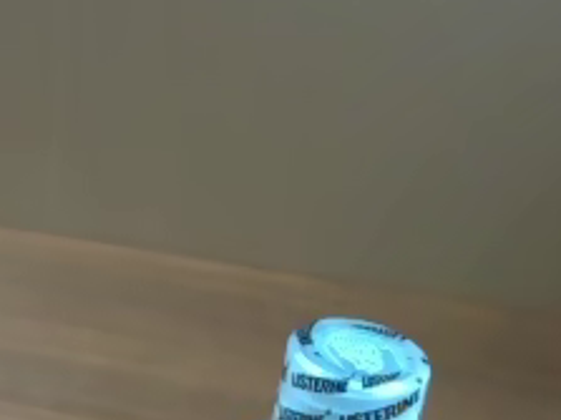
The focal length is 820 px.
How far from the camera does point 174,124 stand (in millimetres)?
600

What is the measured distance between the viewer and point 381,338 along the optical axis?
0.186m

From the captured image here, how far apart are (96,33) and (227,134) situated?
0.386 feet

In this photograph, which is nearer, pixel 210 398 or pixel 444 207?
pixel 210 398

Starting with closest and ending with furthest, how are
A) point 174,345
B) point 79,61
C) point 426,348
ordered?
1. point 174,345
2. point 426,348
3. point 79,61

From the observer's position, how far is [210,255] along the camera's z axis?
0.635 metres

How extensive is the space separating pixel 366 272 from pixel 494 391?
0.151m

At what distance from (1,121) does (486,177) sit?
0.358m

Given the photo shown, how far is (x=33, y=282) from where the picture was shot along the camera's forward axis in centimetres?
55.5

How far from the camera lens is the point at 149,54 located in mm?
584

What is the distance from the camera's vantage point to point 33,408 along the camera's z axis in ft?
1.375

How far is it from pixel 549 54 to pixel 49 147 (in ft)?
1.170

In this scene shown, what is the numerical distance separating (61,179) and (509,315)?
349 millimetres

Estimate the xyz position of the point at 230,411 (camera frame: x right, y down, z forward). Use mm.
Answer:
(-29, 112, 448)

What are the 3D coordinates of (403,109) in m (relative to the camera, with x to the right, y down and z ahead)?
(0.082, -0.068, 0.586)

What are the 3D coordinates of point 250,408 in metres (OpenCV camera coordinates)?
(-0.018, 0.111, 0.452)

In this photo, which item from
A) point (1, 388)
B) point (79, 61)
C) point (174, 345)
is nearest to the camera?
point (1, 388)

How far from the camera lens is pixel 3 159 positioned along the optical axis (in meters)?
0.620

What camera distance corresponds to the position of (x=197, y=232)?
0.629 m

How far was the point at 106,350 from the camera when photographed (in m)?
0.486

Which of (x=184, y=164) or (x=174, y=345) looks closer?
(x=174, y=345)

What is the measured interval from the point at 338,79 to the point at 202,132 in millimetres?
103

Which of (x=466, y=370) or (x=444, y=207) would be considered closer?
(x=466, y=370)
